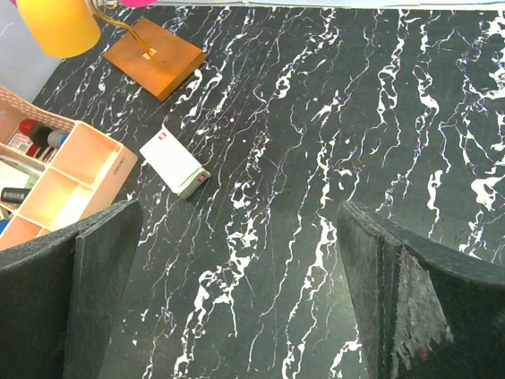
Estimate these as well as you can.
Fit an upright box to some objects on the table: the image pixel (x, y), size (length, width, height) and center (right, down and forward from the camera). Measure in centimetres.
1. white small box: [177, 167]; [11.4, 5.5, 3.6]; [-11.4, -3.5, 53.7] cm

